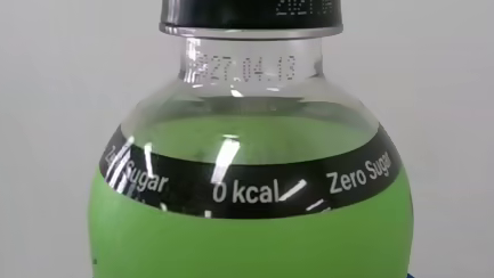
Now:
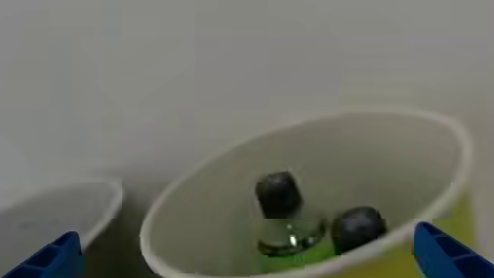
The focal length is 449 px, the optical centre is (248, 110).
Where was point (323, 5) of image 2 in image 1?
out of view
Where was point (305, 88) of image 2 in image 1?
out of view
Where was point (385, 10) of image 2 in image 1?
out of view
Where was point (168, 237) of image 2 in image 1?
out of view
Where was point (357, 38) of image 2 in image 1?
out of view
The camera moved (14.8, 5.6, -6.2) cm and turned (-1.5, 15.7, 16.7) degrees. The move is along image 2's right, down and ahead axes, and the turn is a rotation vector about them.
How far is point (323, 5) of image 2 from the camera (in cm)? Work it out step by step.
Same point in image 1: out of view, so can't triangulate
Depth by eye ≈ 33.7 cm
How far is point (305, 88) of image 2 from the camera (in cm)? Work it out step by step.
Same point in image 1: out of view, so can't triangulate
Depth by eye ≈ 35.8 cm
